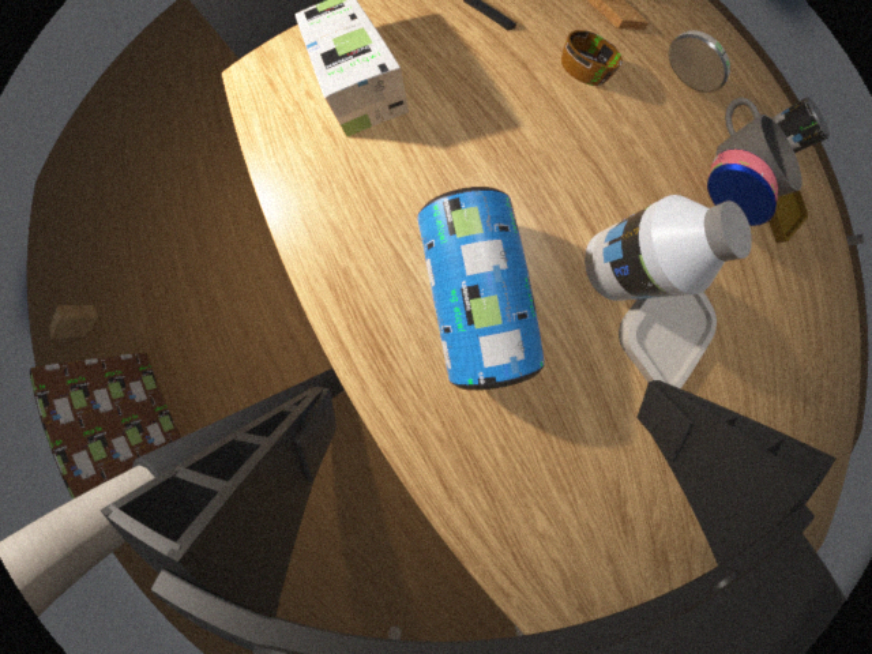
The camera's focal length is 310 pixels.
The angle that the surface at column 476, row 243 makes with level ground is 3 degrees.
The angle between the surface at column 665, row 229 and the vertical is 34 degrees.
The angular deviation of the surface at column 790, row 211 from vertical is 90 degrees.
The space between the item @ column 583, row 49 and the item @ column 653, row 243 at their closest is 16.8 cm.
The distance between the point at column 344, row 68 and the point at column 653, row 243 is 24.8 cm.
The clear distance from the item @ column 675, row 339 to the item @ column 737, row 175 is 10.9 cm.
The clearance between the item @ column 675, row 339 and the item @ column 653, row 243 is 0.6 cm.
